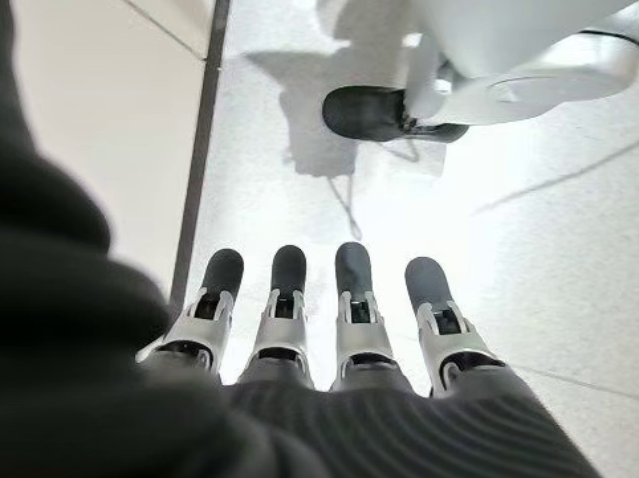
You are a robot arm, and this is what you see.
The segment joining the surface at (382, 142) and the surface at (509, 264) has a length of 229 millimetres.
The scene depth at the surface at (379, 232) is 549 millimetres.
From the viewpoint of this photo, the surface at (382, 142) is 530 millimetres away.
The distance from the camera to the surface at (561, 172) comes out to 513 millimetres.
